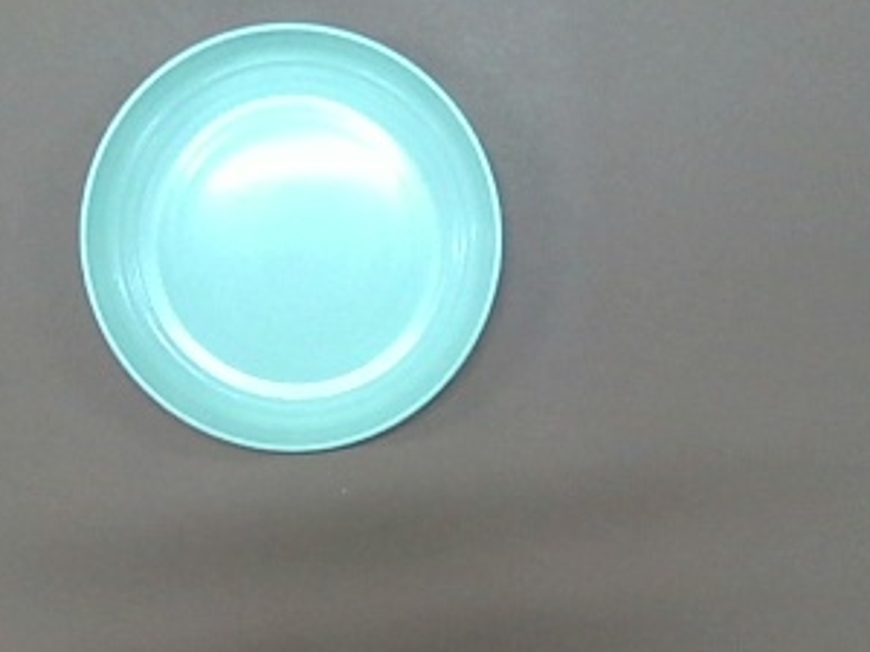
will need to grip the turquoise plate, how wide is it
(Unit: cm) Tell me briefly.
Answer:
19.5 centimeters wide.
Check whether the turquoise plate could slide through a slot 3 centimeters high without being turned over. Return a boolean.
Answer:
True
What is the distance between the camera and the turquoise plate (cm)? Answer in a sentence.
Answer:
It's roughly 54.0 centimeters from the lens.
